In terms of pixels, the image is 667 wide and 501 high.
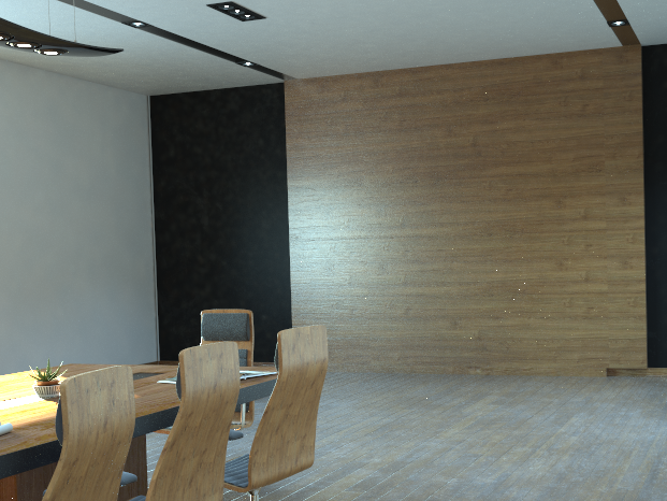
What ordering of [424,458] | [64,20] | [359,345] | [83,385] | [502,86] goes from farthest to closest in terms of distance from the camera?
[359,345], [502,86], [64,20], [424,458], [83,385]

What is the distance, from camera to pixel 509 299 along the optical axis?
36.4 ft

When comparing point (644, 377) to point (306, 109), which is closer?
point (644, 377)

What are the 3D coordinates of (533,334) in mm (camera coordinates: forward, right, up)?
(10977, 2337, -985)

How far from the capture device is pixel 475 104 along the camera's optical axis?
11.3 metres

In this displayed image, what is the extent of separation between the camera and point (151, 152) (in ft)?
43.4

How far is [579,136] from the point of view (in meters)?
10.8

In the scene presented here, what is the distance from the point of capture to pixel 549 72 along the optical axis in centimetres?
1089

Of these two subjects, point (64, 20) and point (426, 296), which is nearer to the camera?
point (64, 20)

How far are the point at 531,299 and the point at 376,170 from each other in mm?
2489

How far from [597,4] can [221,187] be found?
5785mm

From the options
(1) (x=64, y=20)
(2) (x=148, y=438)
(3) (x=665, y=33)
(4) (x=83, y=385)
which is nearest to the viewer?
(4) (x=83, y=385)

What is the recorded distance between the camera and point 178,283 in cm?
1308

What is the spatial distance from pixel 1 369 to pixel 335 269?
4045 millimetres

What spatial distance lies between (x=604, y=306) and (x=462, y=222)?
1946 mm

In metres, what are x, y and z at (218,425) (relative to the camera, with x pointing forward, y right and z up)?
(3.86, -0.46, -0.71)

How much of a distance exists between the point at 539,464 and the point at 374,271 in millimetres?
5663

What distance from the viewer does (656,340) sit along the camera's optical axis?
1049 centimetres

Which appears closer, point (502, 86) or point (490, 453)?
point (490, 453)

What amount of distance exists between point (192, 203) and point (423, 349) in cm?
379

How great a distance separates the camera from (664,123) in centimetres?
1046

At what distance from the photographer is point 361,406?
9130mm

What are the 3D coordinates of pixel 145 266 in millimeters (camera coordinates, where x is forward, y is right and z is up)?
(13053, -2528, -217)
